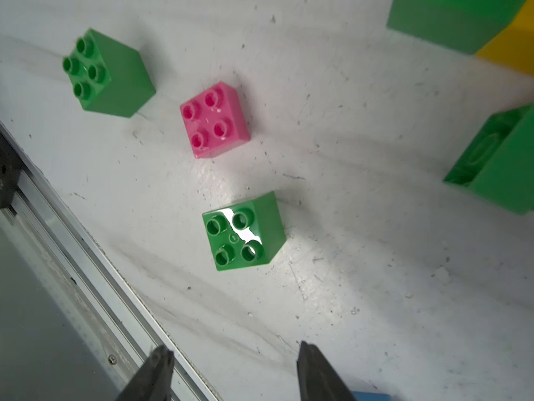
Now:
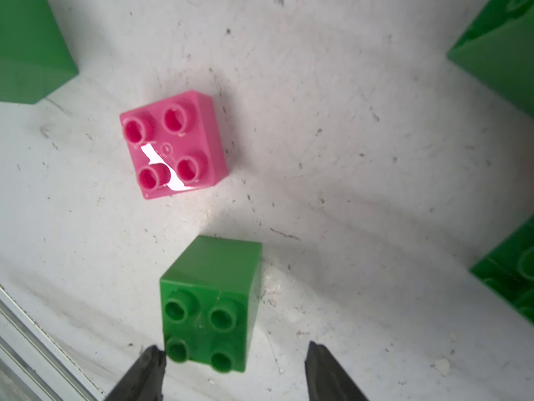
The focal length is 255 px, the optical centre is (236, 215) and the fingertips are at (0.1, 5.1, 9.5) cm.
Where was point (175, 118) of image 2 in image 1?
[211, 98]
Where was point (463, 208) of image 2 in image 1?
[425, 131]
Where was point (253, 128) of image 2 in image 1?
[264, 104]
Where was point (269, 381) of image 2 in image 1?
[296, 309]
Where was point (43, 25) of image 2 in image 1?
[137, 68]
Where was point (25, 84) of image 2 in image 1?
[127, 102]
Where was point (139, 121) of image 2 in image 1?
[191, 105]
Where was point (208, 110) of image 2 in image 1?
[232, 94]
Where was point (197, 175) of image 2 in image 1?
[225, 132]
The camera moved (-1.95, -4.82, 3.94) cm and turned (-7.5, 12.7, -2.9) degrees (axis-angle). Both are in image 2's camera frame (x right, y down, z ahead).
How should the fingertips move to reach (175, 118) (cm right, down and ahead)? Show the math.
Match in image 1: (211, 98)
Lens distortion: small, but non-square pixels can throw off triangulation
Depth by eye ≈ 8.9 cm
Right of the camera ≈ -2.1 cm
Down from the camera ≈ -3.1 cm
From the fingertips = (right, down, depth) - fingertips = (-2.1, -3.1, 8.9) - (0.1, 5.1, 9.5) = (-2.2, -8.2, -0.6) cm
Would the fingertips close on that exact spot? no
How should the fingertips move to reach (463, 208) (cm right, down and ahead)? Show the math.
Match in image 1: (425, 131)
Lens distortion: small
Without the rotation = (425, 131) rotated by (7.5, -12.7, 2.9) degrees = (359, 113)
Parallax in x = 359 - 463 = -104 px
Pixels from centre = 359 - 236 = 123 px
Depth = (focal length · move right - pixels from centre · move ahead) / parallax = (255 · (-1.95) - 123 · 3.94) / (-104) = (-497.25 - 484.62) / (-104) = -981.87 / (-104) = 9.4 cm
Right of the camera = (x - centre x) · depth / focal length = (463 - 236) · 9.4 / 255 = 8.4 cm
Down from the camera = (y - centre y) · depth / focal length = (208 - 215) · 9.4 / 255 = -0.3 cm
From the fingertips = (right, down, depth) - fingertips = (8.4, -0.3, 9.4) - (0.1, 5.1, 9.5) = (8.3, -5.4, -0.1) cm
Would the fingertips close on that exact spot? no
